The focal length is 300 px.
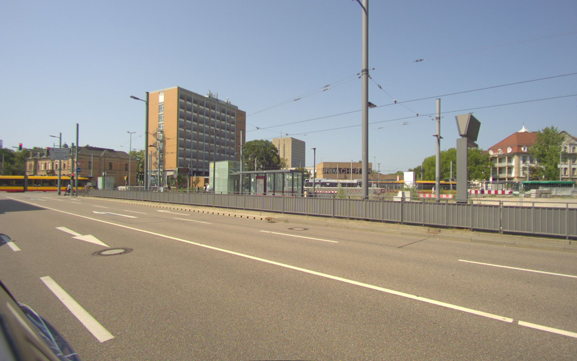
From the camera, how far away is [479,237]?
8.56 meters

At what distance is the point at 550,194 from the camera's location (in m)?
55.8

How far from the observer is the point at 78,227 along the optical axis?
1011 centimetres

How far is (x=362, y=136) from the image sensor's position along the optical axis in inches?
460

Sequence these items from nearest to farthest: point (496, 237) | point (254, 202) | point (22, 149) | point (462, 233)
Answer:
point (496, 237)
point (462, 233)
point (254, 202)
point (22, 149)

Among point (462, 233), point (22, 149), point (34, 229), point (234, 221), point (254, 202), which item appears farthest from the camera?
point (22, 149)

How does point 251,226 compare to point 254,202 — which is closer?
point 251,226

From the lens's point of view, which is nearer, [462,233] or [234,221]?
[462,233]

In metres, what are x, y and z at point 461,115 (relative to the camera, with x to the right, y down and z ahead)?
(5.65, -1.99, 9.57)

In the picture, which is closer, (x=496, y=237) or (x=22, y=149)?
(x=496, y=237)

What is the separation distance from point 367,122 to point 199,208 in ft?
38.5

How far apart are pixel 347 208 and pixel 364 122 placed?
10.9ft

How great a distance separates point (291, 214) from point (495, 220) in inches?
305

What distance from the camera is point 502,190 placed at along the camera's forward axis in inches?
813

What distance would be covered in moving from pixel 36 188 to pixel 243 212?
66.5 metres

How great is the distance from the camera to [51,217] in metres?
13.4

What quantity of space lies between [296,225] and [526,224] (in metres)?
7.40

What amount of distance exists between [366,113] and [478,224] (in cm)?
533

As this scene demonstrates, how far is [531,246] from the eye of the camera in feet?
25.2

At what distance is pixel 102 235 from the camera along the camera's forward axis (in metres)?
8.72

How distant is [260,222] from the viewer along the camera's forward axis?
13.3m

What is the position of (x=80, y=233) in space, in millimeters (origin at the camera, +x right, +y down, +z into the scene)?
(-6068, 1578, 8959)

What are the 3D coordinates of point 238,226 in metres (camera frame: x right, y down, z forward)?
(-1.73, 1.74, 11.37)
